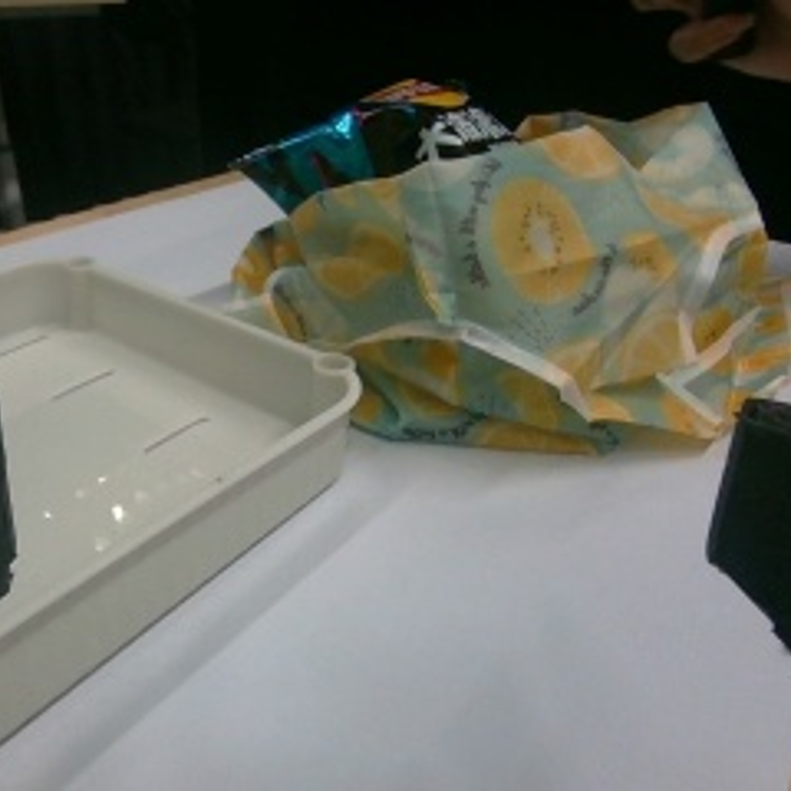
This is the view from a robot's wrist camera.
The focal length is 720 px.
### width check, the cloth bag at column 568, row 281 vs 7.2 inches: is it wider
No.

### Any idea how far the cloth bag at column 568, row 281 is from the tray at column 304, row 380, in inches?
I get 4.2 inches.

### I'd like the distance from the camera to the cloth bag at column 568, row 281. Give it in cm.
Looks like 26.3 centimetres.

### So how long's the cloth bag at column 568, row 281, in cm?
It measures roughly 25.0 centimetres.

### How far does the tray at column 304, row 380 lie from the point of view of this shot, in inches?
The tray at column 304, row 380 sits about 11.3 inches away.

